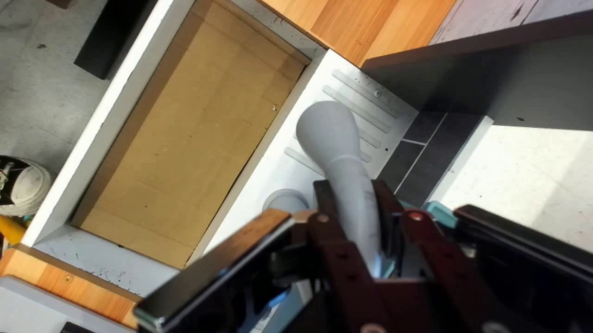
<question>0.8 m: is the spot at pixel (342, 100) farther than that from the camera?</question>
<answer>no</answer>
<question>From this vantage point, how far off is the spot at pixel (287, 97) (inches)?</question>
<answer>The camera is 17.0 in from the spot at pixel (287, 97).</answer>
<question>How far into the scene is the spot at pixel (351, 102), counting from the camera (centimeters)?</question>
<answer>That's 34.6 cm.</answer>
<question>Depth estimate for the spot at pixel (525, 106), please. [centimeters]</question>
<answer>20.2 cm from the camera.</answer>
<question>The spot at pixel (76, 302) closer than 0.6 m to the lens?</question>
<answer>yes</answer>
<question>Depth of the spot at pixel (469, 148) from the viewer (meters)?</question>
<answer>Approximately 0.256 m.</answer>
